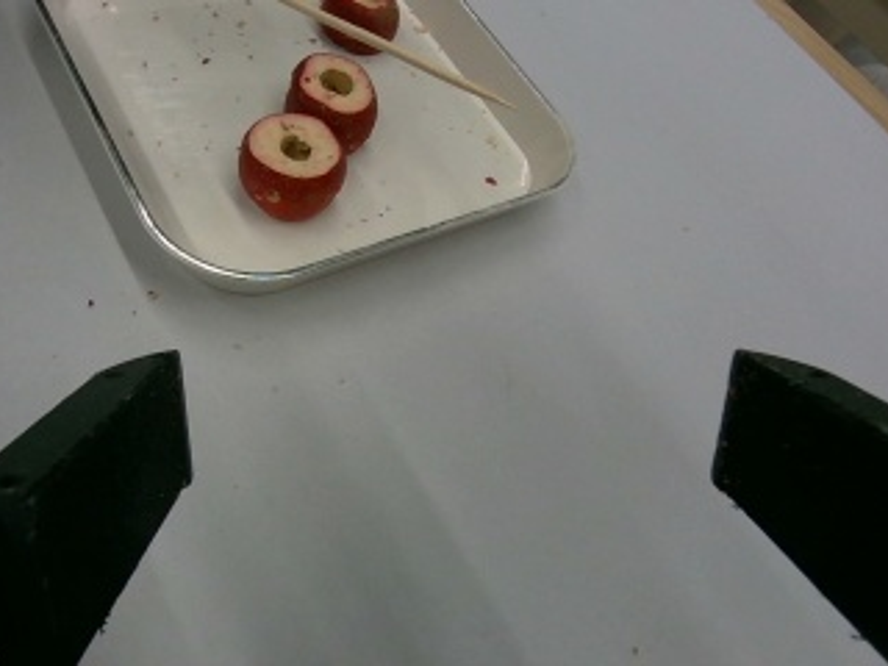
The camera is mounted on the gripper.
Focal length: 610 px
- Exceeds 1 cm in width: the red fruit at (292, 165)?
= yes
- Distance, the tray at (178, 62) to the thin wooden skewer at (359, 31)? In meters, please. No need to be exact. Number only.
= 0.06
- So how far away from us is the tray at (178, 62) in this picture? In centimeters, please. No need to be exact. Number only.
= 20
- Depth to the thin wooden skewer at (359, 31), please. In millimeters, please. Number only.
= 216
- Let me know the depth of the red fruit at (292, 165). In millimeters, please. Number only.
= 168
